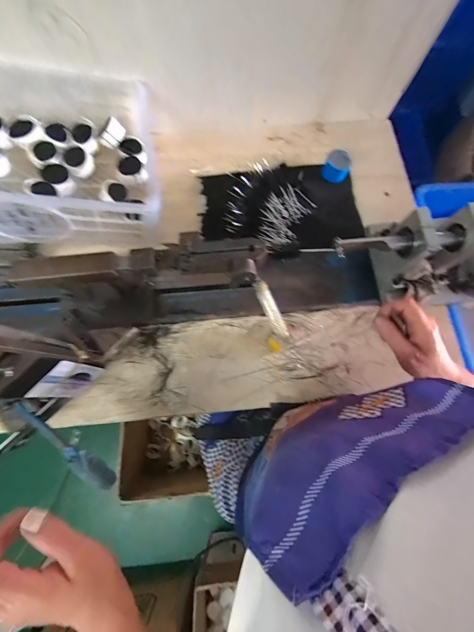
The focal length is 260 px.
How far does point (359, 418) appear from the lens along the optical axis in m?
0.26

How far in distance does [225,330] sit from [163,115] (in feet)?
1.58

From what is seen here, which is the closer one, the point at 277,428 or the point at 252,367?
the point at 277,428

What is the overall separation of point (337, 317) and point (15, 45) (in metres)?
0.70

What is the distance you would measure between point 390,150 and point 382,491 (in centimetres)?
63.9

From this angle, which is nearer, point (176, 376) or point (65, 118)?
point (176, 376)

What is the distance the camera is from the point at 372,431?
0.771 feet

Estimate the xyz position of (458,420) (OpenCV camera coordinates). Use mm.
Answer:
(185, 87, 217)

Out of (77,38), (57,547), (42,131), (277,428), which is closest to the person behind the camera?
(57,547)

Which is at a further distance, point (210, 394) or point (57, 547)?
point (210, 394)

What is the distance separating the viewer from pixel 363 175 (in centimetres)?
54.2

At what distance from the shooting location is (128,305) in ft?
1.47

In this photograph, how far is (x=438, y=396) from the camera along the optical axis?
9.91 inches

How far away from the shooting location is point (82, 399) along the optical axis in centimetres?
44.2

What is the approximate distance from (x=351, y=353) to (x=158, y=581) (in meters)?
1.03

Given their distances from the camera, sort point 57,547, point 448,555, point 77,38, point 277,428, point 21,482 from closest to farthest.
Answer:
point 448,555 → point 57,547 → point 277,428 → point 77,38 → point 21,482

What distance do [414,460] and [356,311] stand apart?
328mm

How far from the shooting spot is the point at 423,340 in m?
0.31

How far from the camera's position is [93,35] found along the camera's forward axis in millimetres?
410

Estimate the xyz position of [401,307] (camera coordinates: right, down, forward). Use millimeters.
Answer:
(199, -10, 315)

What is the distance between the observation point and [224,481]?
44.3cm

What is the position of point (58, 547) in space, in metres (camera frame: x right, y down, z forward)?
(-0.149, 0.193, 0.217)

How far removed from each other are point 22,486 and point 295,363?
150.1 cm
